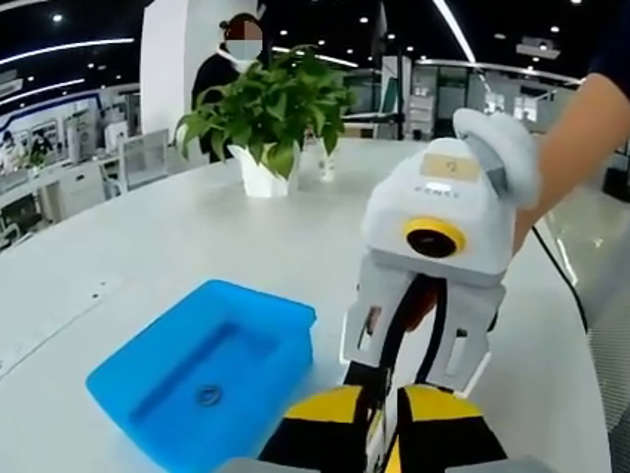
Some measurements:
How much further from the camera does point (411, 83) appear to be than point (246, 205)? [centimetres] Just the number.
439.4
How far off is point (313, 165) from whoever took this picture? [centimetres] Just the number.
105.1
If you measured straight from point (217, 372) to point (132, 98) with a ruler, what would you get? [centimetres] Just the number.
653.7
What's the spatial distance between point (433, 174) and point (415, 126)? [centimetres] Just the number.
580.0
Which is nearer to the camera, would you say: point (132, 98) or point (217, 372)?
point (217, 372)
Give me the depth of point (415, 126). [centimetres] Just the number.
527.9
